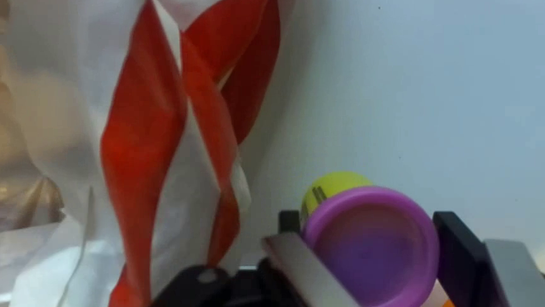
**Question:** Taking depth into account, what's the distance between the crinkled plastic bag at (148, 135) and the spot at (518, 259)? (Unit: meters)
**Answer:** approximately 0.107 m

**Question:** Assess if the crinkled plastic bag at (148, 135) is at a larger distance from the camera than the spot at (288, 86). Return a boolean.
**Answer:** false

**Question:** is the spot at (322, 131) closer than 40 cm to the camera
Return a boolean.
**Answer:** true

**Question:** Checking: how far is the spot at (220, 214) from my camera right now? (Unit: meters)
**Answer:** approximately 0.154 m

